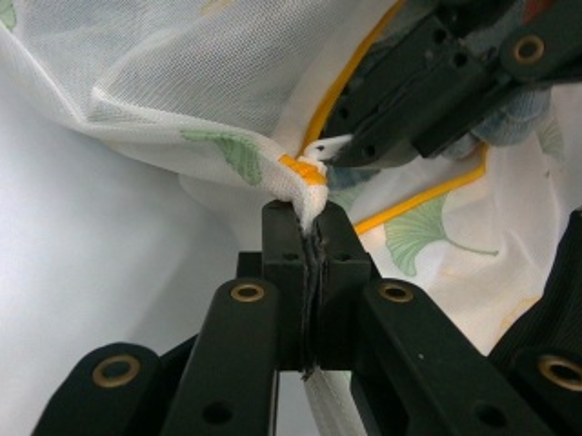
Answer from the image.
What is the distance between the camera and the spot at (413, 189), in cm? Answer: 21.8cm
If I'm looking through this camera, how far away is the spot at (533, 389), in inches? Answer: 2.3in
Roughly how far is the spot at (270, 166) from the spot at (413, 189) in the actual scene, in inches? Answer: 5.3in
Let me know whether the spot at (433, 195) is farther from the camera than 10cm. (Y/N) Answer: Y
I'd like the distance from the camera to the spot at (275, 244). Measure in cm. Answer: 8.8cm
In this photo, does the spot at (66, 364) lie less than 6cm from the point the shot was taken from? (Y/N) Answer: N
